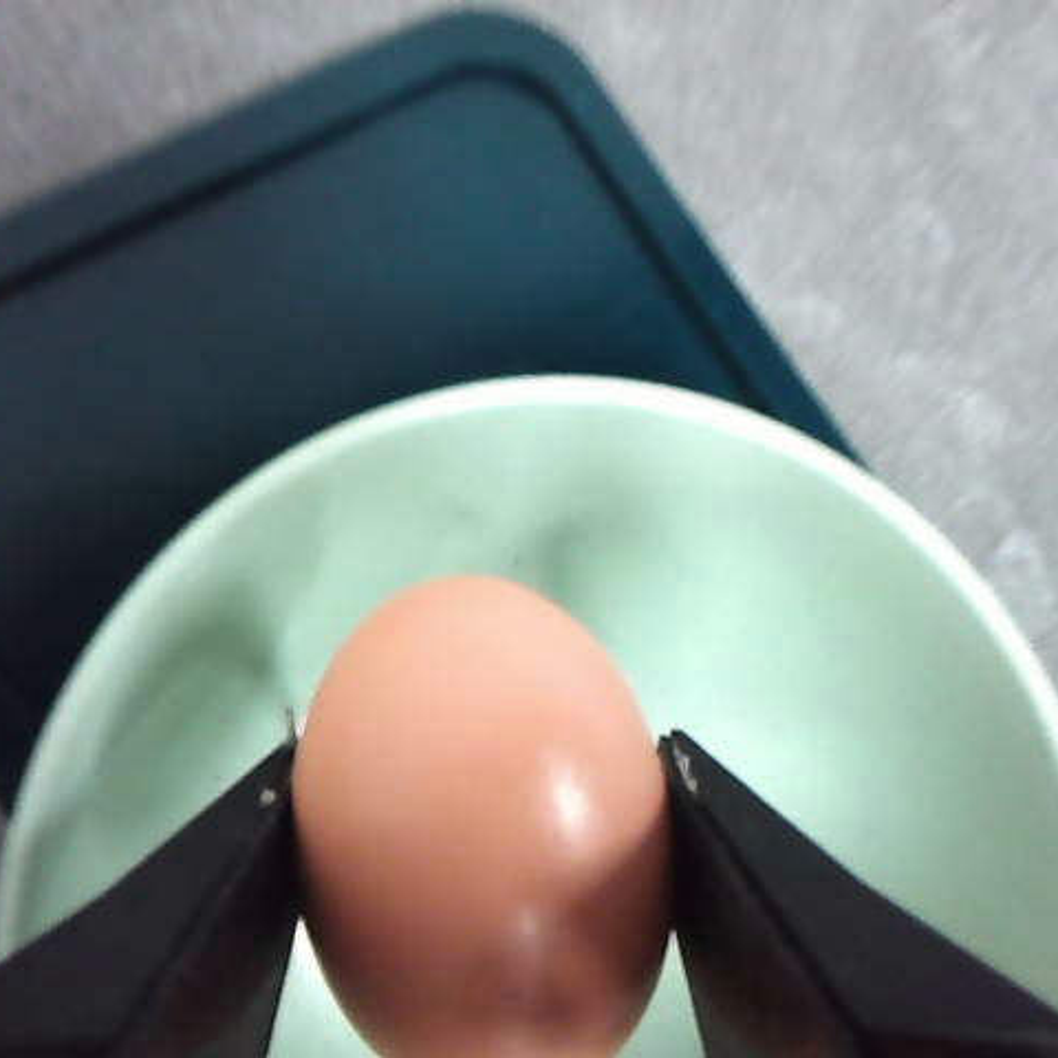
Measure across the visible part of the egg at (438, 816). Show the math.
True span ≈ 3.9 cm
Opposite edges: (296, 816), (664, 816)
Apparent span = 664 - 296 = 368 px
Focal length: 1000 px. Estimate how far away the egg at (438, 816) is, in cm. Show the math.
Distance from the camera = focal length · true span / apparent span = 1000 · 3.9 / 368 = 10.6 cm
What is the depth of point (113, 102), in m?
0.199
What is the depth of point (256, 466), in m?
0.185
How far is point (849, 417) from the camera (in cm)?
20.7
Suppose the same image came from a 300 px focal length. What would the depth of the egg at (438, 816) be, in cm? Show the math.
Distance from the camera = focal length · true span / apparent span = 300 · 3.9 / 368 = 3.2 cm
